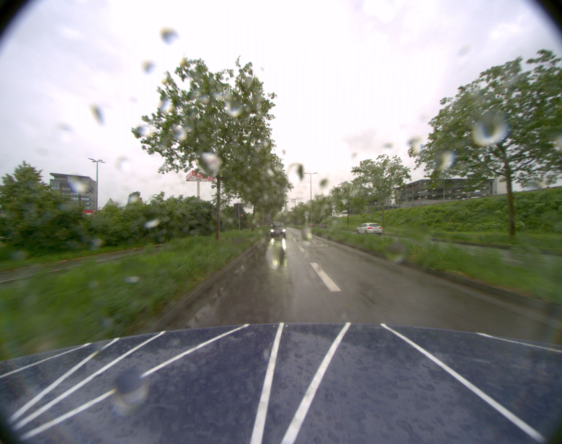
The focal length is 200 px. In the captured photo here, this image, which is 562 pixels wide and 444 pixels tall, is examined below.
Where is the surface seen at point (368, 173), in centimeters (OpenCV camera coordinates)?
(1239, -730, 2834)

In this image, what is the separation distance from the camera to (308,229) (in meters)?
31.6

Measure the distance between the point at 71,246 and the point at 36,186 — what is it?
25.6 feet

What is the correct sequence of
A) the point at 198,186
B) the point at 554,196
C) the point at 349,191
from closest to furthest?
the point at 554,196
the point at 349,191
the point at 198,186

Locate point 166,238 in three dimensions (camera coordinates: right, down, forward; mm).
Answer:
(-9778, 1217, 16682)

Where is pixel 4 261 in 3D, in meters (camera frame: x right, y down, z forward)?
(-11.10, 1.49, 7.90)

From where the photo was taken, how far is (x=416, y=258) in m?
6.81

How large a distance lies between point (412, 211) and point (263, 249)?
4574cm

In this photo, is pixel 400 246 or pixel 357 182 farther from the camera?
pixel 357 182

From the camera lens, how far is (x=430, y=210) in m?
39.9

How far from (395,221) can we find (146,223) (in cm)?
5155

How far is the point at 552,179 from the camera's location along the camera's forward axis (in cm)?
1170

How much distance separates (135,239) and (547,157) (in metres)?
23.9

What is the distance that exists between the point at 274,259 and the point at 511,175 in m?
17.1

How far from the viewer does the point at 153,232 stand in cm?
1497

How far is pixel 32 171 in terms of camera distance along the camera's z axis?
14773 mm

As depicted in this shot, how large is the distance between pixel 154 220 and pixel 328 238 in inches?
558

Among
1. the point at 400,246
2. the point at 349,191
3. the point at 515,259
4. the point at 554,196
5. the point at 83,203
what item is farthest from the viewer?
the point at 349,191

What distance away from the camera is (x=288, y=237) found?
69.9ft

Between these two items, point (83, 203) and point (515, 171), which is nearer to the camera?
point (83, 203)

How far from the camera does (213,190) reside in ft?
43.5

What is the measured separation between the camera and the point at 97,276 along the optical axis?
4.93 metres

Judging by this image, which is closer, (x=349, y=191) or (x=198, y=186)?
(x=349, y=191)
